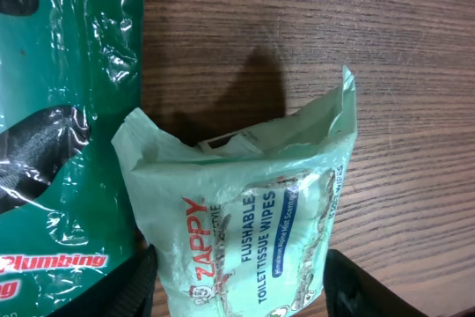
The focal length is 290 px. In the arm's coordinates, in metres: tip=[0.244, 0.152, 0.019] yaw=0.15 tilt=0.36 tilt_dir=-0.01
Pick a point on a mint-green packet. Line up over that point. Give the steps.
Mint-green packet: at (234, 197)
Where the gripper would land: (239, 261)
Gap right in the picture: about -0.002 m
Gap up in the picture: about 0.029 m
Picture right, in the arm's axes = (cos(yaw), sin(yaw)) = (cos(0.15), sin(0.15)) = (0.989, 0.149)
Picture up, in the arm's axes = (-sin(yaw), cos(yaw)) = (-0.149, 0.989)
Move = gap right * picture right + gap up * picture up = -0.002 * (0.989, 0.149) + 0.029 * (-0.149, 0.989) = (-0.006, 0.028) m
Target = tip + move = (0.244, 0.152) + (-0.006, 0.028) = (0.238, 0.180) m
Distance to move = sqrt((-0.006)^2 + 0.028^2) = 0.029 m
Lined up before the move (within 0.02 m)? 0.029 >= 0.02, so no
